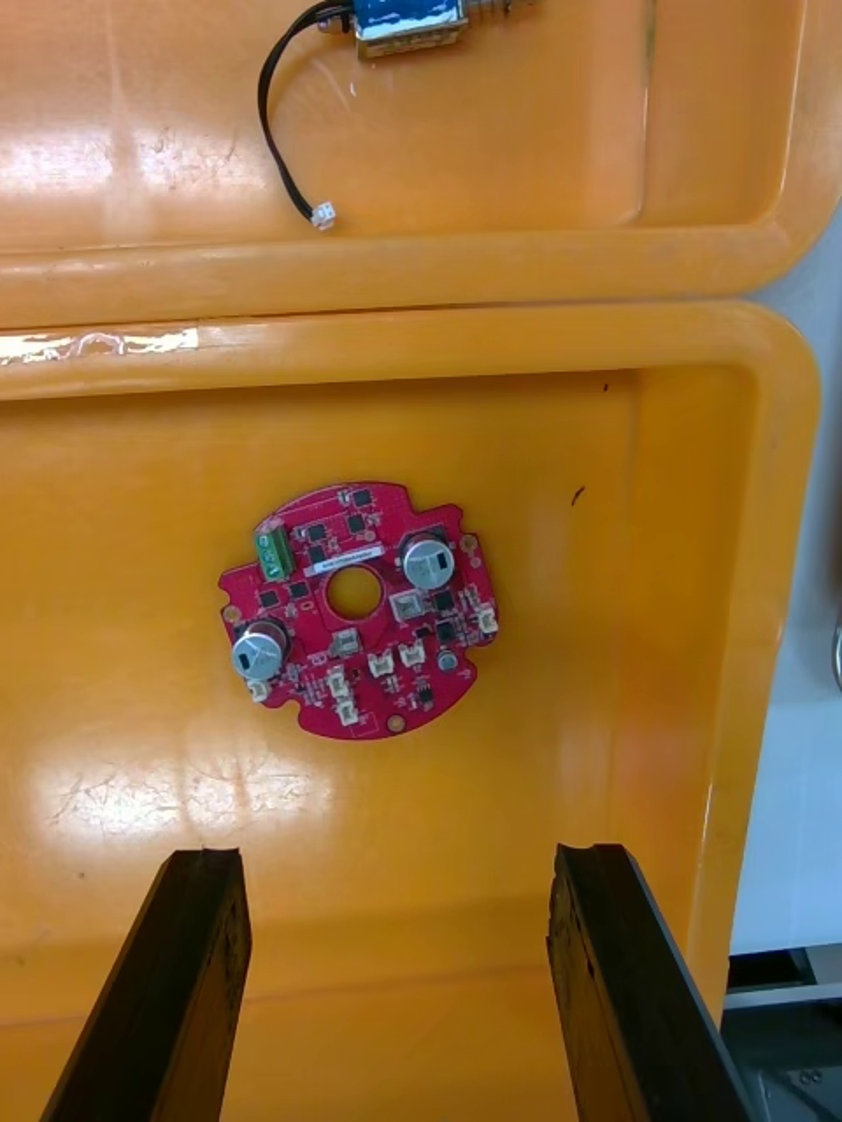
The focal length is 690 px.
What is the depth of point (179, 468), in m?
0.225
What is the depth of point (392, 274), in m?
0.151
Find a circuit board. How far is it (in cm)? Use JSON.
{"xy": [281, 624], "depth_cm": 23.4}
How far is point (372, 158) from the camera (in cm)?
20.1
